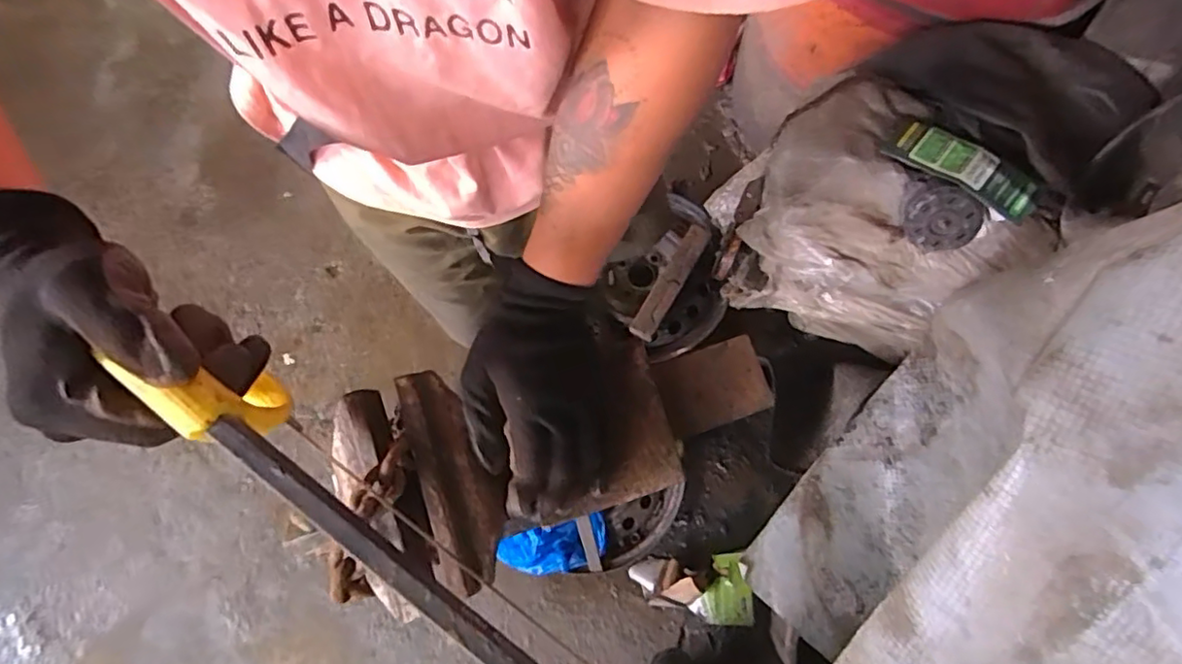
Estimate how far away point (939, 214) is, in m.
0.841
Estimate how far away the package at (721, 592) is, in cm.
124.7
